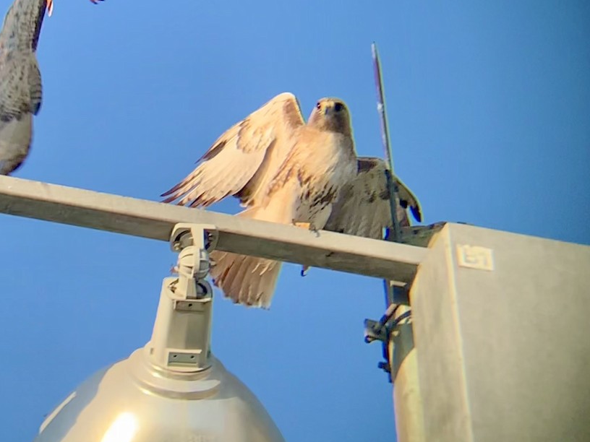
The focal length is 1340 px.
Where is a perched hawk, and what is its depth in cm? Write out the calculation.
Location: (289, 185)
Endpoints: (165, 201), (377, 159)
Span in pixels = sqrt((377 - 165)^2 + (201 - 159)^2) = 216 px
Actual span: about 52.9 cm
Depth = focal length * actual span / span in pixels = 1340 * 52.9 / 216 = 328.2 cm
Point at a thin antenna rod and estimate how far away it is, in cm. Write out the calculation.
Location: (385, 141)
Endpoints: (374, 42), (398, 241)
Span in pixels = sqrt((398 - 374)^2 + (241 - 42)^2) = 200 px
Actual span: about 42.0 cm
Depth = focal length * actual span / span in pixels = 1340 * 42.0 / 200 = 281.4 cm
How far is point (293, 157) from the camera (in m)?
3.272
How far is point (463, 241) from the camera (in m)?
2.345
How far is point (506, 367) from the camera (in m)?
2.247
